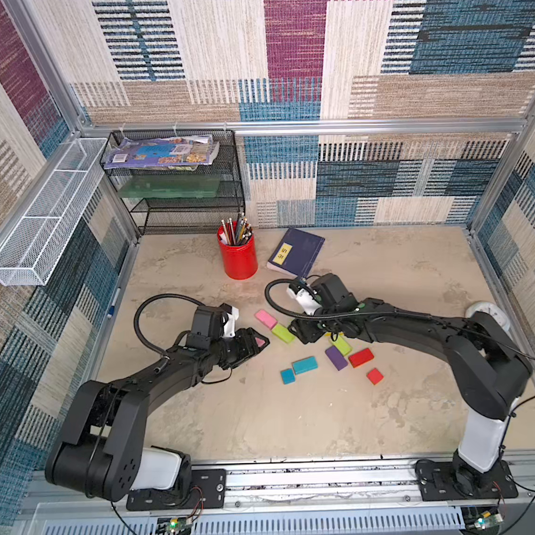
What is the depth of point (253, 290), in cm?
107.8
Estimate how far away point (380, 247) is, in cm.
119.7
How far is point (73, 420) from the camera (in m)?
0.45
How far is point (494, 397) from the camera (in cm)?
48.4
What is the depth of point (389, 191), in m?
1.18
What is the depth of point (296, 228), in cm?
125.8
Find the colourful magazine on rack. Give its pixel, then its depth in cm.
(172, 152), 84.5 cm
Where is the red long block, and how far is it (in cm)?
(365, 355), 93.6 cm
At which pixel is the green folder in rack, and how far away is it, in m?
(136, 187), 1.017 m
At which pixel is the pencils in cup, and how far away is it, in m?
(238, 231), 1.047 m
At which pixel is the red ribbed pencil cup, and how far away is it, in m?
(240, 261), 1.081 m
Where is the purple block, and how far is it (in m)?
(332, 352), 0.939 m
